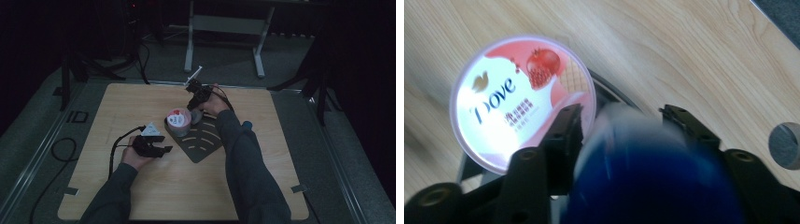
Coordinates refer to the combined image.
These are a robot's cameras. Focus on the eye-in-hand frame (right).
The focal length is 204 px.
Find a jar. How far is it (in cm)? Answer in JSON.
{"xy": [520, 100], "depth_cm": 13.4}
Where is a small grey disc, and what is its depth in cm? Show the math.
Pixel: (784, 144)
Endpoints: (784, 122), (784, 167)
Size in pixels = 167 - 122 = 45 px
Actual size ≈ 4.8 cm
Depth = focal length · actual size / size in pixels = 204 · 4.8 / 45 = 21.8 cm
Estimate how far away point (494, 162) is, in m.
0.13
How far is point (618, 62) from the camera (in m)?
0.21
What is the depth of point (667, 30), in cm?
22.1
